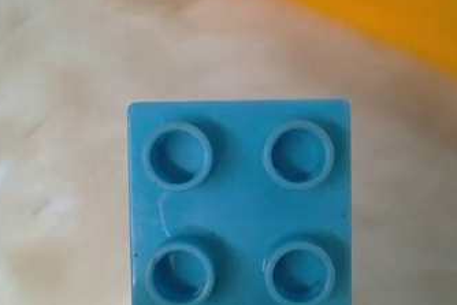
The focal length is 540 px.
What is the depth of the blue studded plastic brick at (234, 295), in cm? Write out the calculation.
Actual size ≈ 3.0 cm
Opposite edges: (133, 297), (349, 293)
Apparent size = √((349 − 133)² + (297 − 293)²) = 216 px
Depth = focal length × actual size ÷ apparent size = 540 × 3.0 ÷ 216 = 7.5 cm
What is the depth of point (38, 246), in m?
0.190
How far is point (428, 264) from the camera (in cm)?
17.7
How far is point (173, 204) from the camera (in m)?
0.076
